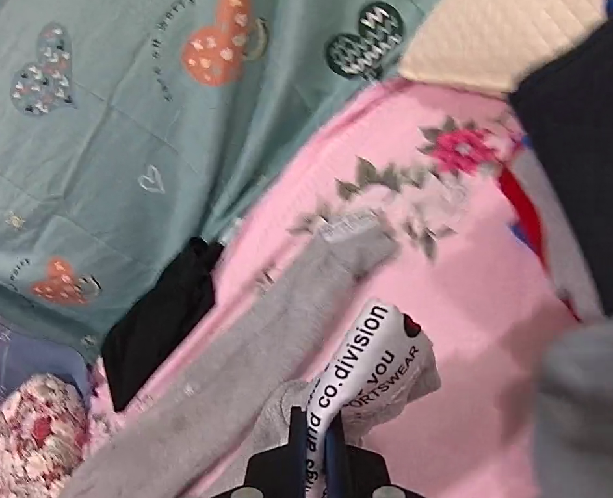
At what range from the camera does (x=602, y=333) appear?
138mm

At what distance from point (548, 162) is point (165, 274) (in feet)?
1.892

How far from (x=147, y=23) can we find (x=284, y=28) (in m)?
0.210

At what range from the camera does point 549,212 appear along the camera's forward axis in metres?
0.185

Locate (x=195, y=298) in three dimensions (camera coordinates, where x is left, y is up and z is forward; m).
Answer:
(0.155, -0.066, 0.541)

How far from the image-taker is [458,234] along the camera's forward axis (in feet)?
1.035

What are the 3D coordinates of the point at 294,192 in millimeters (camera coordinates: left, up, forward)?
(17, 79, 556)

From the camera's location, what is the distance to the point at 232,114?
1.939ft

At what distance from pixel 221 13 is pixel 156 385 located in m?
0.557

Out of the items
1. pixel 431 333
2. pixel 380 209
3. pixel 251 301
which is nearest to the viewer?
pixel 431 333

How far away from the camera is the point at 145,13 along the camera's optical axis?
1.656 feet

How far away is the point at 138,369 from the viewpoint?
1.884 ft

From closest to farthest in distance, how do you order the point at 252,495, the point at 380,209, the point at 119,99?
the point at 252,495
the point at 380,209
the point at 119,99

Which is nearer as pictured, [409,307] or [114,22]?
[409,307]

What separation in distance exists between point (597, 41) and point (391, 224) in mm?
269

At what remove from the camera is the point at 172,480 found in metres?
0.358

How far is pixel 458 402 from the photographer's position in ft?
0.725

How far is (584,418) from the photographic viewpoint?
13.1 centimetres

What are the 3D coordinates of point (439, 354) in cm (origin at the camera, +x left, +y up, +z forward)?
(-9.1, -7.1, 25.7)

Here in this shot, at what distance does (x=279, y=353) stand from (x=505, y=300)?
0.672 feet

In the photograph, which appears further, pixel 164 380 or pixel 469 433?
pixel 164 380

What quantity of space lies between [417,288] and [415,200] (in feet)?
0.347

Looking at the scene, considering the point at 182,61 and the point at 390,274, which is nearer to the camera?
the point at 390,274
